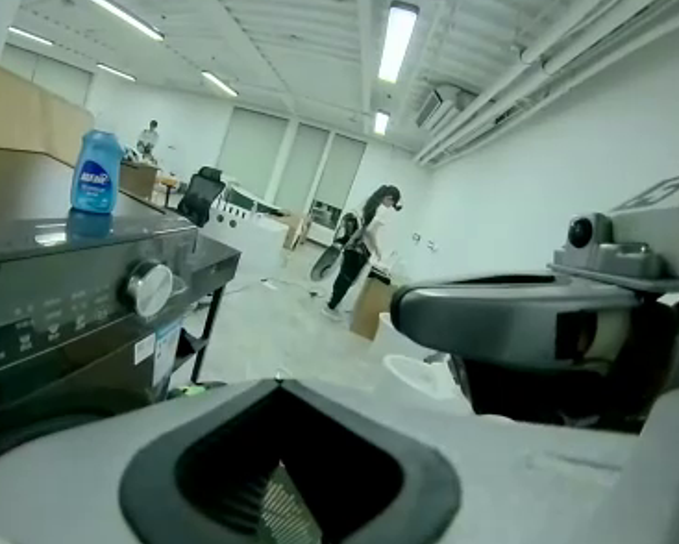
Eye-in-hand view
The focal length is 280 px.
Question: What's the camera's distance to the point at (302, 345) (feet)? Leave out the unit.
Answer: 7.4

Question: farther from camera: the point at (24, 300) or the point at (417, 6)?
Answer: point at (417, 6)

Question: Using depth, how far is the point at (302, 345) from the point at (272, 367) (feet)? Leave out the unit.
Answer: 1.5

